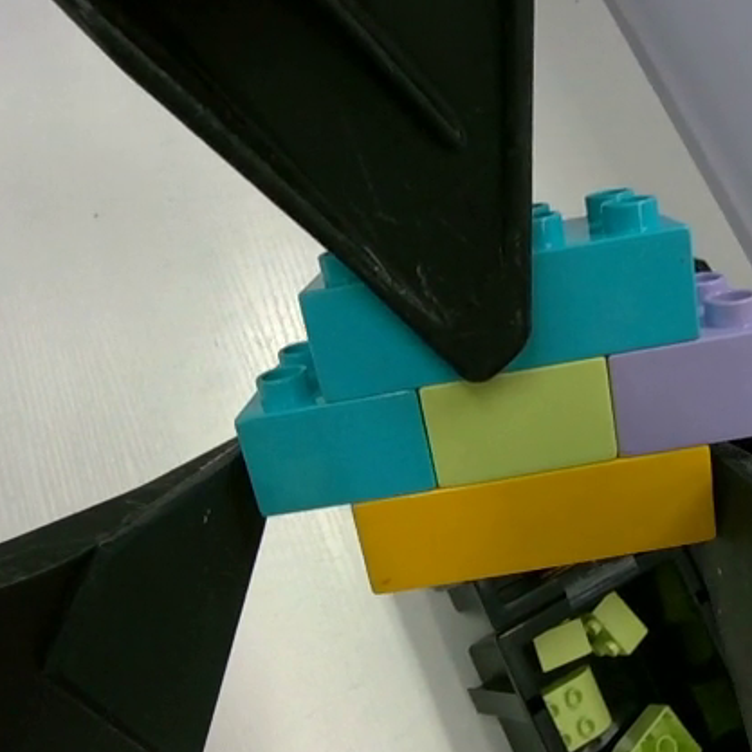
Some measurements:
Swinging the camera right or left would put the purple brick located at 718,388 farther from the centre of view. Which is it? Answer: left
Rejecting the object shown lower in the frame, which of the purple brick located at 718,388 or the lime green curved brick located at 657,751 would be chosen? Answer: the purple brick
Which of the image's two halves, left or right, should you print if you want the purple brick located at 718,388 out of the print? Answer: left
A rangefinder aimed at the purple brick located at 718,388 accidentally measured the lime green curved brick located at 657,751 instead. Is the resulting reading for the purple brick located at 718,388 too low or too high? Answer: too high
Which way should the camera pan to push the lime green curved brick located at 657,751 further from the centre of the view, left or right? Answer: left
